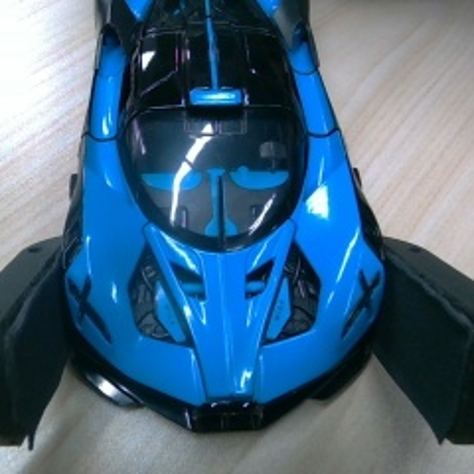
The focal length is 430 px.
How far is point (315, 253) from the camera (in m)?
0.080
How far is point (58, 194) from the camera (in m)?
0.125
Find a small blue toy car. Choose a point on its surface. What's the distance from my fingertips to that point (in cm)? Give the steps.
Where the fingertips would meet: pixel (214, 265), depth ≈ 11.4 cm
Small blue toy car: pixel (222, 267), depth ≈ 7.9 cm
Forward = object depth - fingertip depth = 7.9 - 11.4 = -3.5 cm
Right of the fingertips ≈ -0.1 cm
Down from the fingertips ≈ -0.2 cm
Straight-line distance = √(forward² + right² + down²) = √((-3.5)² + (-0.1)² + (-0.2)²) = 3.5 cm
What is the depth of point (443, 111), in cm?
14.3
